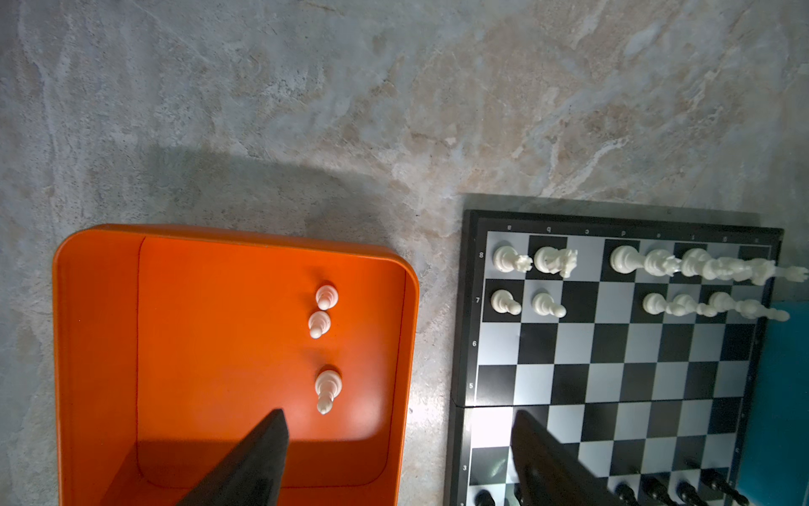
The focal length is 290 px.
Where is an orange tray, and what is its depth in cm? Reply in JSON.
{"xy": [186, 348], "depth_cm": 20.4}
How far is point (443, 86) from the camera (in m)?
0.209
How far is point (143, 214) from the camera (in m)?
0.193
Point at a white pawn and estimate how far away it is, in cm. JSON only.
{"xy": [543, 304], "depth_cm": 21.1}
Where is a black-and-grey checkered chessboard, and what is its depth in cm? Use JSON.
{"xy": [636, 383], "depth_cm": 24.0}
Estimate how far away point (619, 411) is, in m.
0.241
